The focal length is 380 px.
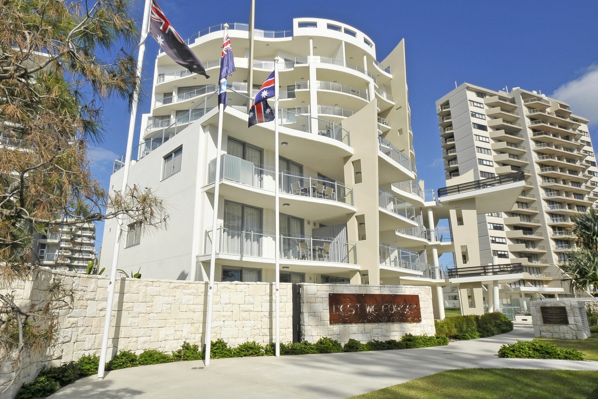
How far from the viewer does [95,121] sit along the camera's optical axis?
247 inches

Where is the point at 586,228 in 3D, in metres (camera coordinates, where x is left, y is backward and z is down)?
(-21.52, -27.68, 2.19)

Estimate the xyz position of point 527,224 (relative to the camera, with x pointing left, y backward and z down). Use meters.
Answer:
(-41.02, -66.51, 4.50)

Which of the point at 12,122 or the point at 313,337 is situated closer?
the point at 12,122

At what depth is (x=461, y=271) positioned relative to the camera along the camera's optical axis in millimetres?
32086

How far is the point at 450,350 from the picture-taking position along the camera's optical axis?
15.5 meters

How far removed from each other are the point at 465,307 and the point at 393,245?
564 inches

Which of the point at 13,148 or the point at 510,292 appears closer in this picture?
the point at 13,148

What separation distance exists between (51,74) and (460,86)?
7929 cm

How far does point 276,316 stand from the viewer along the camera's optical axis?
13788 millimetres

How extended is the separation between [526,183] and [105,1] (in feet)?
251

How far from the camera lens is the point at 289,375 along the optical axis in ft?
32.3

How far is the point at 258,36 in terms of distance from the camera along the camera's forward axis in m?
34.3

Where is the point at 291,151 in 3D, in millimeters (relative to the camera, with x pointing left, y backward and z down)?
(414, -21235, -2722)

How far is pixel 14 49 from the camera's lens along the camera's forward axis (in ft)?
16.1

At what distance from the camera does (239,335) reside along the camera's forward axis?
45.7 ft

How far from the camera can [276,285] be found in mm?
14292

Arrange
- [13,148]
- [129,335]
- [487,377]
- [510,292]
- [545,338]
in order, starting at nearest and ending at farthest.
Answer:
[13,148] → [487,377] → [129,335] → [545,338] → [510,292]

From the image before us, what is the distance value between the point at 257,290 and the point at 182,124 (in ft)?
35.5

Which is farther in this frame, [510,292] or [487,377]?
[510,292]

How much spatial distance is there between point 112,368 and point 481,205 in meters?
33.0

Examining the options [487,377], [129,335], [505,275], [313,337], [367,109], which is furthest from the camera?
[505,275]

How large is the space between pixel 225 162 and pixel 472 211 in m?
25.5
